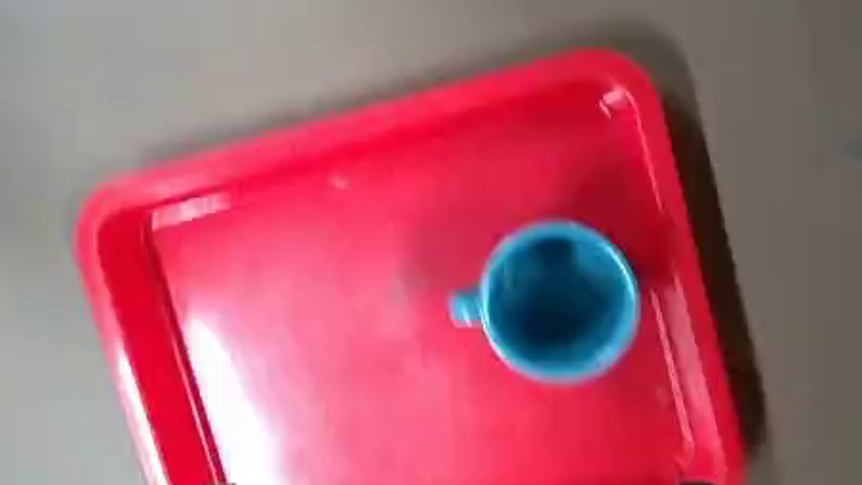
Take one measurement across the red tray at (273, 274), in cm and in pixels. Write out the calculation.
Real size: about 32.9 cm
Opposite edges: (132, 422), (699, 273)
Size in pixels = sqrt((699 - 132)^2 + (422 - 273)^2) = 586 px
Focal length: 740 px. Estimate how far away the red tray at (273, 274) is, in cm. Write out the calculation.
Distance from the camera = focal length * real size / size in pixels = 740 * 32.9 / 586 = 41.5 cm
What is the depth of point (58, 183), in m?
0.438
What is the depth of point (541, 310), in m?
0.415
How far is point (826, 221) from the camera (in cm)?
40.5
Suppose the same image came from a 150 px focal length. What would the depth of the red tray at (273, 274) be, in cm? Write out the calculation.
Distance from the camera = focal length * real size / size in pixels = 150 * 32.9 / 586 = 8.4 cm
